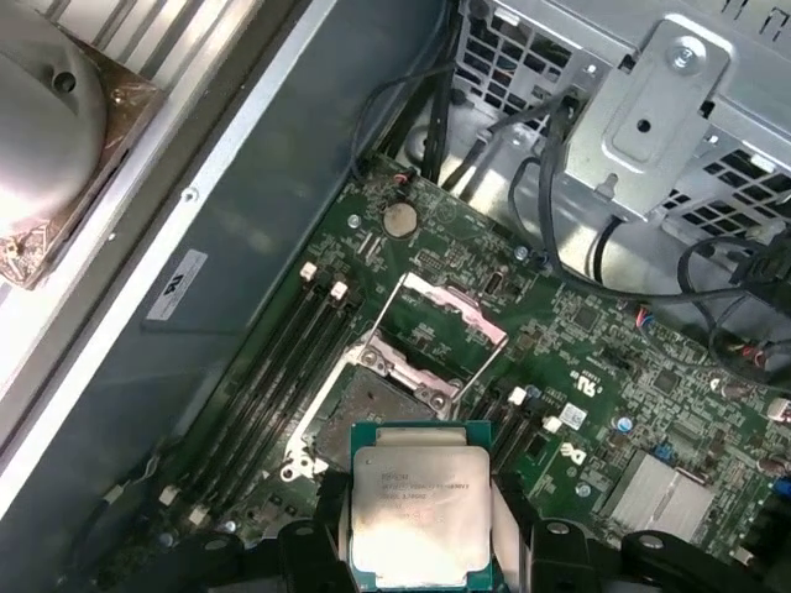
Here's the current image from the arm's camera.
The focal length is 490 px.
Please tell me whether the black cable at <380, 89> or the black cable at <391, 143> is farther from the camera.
the black cable at <391, 143>
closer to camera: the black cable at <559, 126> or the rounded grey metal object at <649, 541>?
the rounded grey metal object
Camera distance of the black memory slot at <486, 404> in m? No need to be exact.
0.28 m
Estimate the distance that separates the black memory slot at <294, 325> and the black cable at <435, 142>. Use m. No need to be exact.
0.14 m
